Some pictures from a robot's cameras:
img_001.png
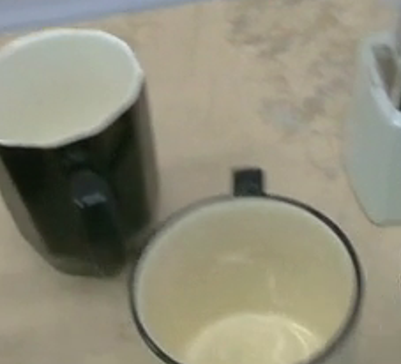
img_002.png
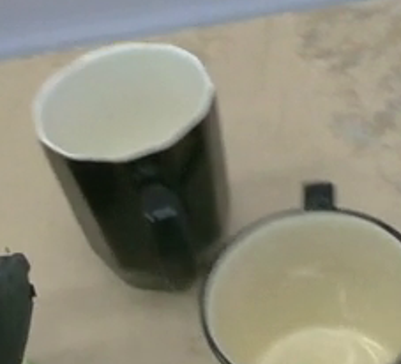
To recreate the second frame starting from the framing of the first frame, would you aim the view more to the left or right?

left

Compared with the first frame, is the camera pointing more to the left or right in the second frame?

left

